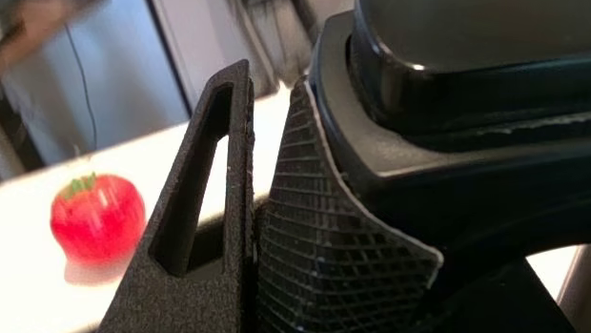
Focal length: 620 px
measured depth of point (x=115, y=82) - 72.4 inches
point (x=34, y=291) depth - 19.6 inches
straight-line distance the red tomato at (x=98, y=217) to point (x=76, y=301) - 2.7 inches
